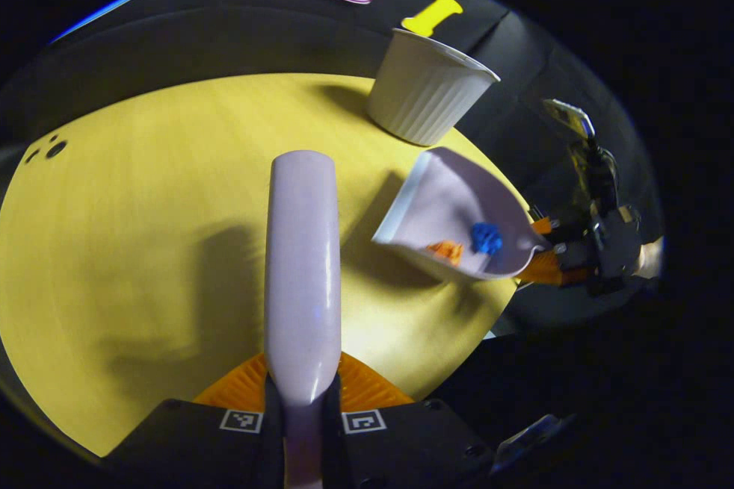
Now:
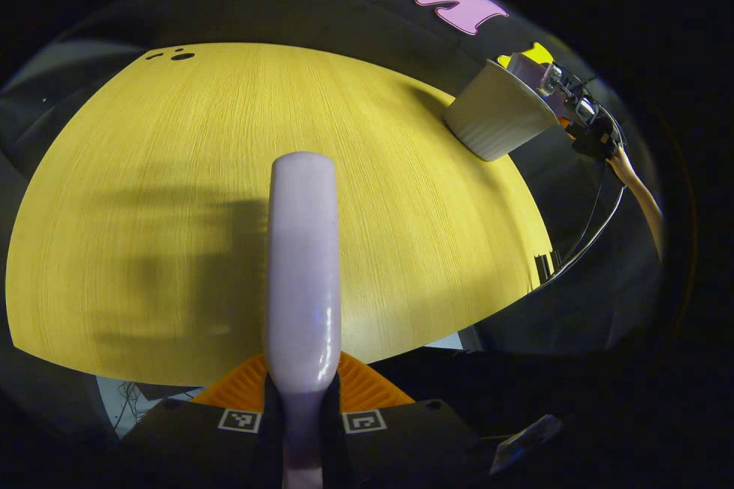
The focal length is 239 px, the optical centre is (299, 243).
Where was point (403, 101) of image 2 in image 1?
[310, 108]
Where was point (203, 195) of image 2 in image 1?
[126, 347]
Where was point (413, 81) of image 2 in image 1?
[318, 77]
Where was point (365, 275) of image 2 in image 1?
hidden
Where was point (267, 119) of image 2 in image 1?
[150, 213]
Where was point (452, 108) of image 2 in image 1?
[373, 95]
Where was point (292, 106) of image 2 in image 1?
[174, 178]
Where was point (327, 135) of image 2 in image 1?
[225, 207]
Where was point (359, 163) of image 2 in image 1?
hidden
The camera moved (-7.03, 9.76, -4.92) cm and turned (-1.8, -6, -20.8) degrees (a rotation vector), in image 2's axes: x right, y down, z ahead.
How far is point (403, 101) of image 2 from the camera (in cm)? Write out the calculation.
In image 1: (310, 108)
Lens distortion: too large to triangulate
Estimated depth ~ 40.1 cm
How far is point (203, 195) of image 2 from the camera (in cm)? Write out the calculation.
In image 1: (126, 347)
Lens distortion: too large to triangulate
Estimated depth ~ 22.4 cm
